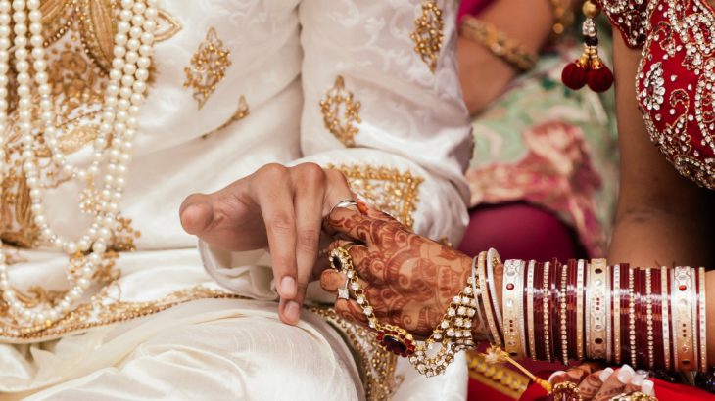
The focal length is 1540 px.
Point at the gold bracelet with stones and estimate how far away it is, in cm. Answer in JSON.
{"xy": [530, 308], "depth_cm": 99.9}
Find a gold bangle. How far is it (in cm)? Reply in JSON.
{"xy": [665, 314], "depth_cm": 97.9}
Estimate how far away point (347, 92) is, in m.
1.213
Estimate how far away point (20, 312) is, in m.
1.153
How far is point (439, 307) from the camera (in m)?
1.019
